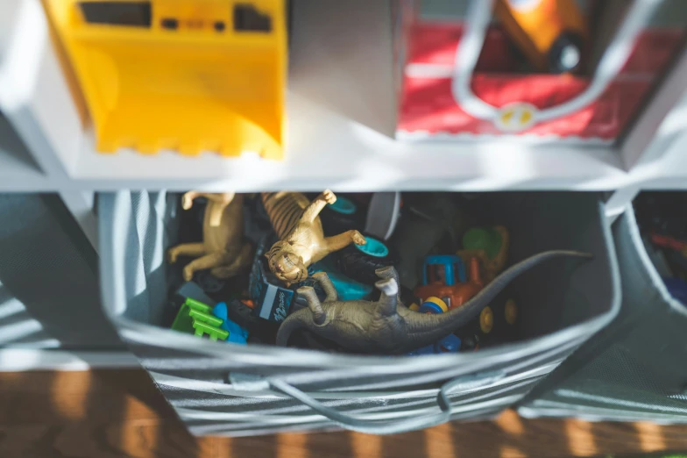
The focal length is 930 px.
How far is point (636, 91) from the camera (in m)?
0.522
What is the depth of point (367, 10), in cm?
60.0
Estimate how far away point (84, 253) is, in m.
0.617
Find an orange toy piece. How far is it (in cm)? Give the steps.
Pixel: (449, 282)
Endpoints: (415, 288), (481, 280)
Size in the image = √((481 − 415)² + (288 − 280)²) = 66 px
Physical size ≈ 4.7 cm
Distance from the camera = focal length × physical size ÷ size in the image = 930 × 4.7 ÷ 66 = 66.2 cm
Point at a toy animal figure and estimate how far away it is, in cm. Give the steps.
Pixel: (393, 313)
Endpoints: (277, 334), (590, 255)
Size in the image = √((590 − 277)² + (334 − 255)²) = 323 px
Physical size ≈ 20.8 cm
Distance from the camera = focal length × physical size ÷ size in the image = 930 × 20.8 ÷ 323 = 59.9 cm
